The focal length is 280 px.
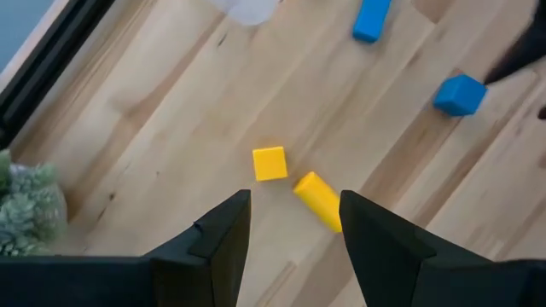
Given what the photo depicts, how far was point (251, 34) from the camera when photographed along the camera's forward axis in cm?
28.4

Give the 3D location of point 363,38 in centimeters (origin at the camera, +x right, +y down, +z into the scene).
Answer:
(9.2, -12.2, 28.7)

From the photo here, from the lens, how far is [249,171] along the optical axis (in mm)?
294

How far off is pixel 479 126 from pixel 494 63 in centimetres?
7.1

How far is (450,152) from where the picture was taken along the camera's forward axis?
305 millimetres

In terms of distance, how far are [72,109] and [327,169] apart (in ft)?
0.891

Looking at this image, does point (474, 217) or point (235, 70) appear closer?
point (235, 70)

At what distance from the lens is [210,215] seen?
0.081 metres

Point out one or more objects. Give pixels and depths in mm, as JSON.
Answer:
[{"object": "yellow bar", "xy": [317, 198], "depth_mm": 273}, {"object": "yellow cube", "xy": [270, 162], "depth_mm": 265}]

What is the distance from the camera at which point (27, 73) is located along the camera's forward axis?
260mm

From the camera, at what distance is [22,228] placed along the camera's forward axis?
0.633 feet

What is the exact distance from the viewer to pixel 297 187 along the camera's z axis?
11.01 inches

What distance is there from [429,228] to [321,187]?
0.142m

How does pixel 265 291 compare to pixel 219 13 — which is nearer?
pixel 219 13

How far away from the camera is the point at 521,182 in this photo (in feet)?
1.021

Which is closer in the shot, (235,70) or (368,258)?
(368,258)

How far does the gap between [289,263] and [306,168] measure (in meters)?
0.106

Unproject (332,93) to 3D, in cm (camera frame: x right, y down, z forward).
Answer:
(6.1, -6.7, 29.3)
